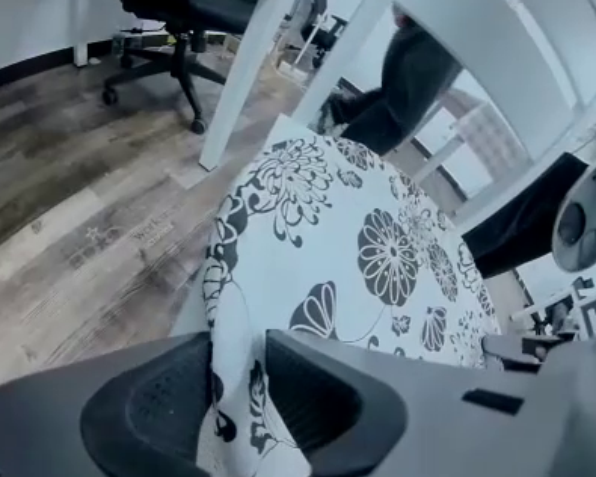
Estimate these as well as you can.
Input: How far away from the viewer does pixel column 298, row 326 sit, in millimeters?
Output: 131mm
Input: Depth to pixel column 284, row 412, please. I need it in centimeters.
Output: 10.0cm
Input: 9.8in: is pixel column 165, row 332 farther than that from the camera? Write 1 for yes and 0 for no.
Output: 1
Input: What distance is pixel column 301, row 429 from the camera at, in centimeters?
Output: 8.9cm
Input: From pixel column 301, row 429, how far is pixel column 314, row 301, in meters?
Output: 0.072m
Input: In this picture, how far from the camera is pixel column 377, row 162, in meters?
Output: 0.256m
